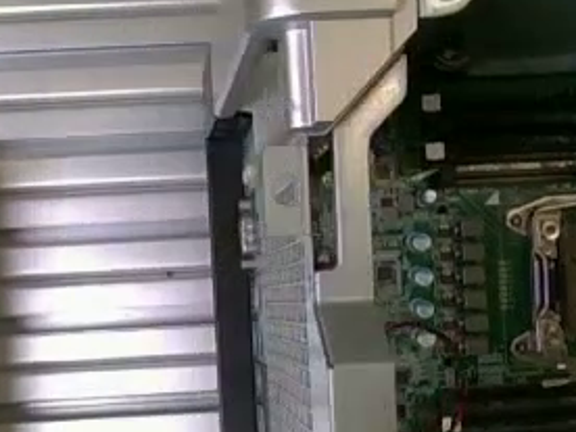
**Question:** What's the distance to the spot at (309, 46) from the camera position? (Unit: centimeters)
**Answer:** 22.3 cm.

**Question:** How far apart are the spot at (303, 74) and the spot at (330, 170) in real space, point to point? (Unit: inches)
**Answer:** 1.1 in.

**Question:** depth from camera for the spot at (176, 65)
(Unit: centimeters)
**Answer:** 37.9 cm.

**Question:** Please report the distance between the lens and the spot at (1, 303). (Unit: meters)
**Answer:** 0.358 m.

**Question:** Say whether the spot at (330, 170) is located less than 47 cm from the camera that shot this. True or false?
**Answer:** True.

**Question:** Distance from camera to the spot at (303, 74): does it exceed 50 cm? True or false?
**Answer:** False.

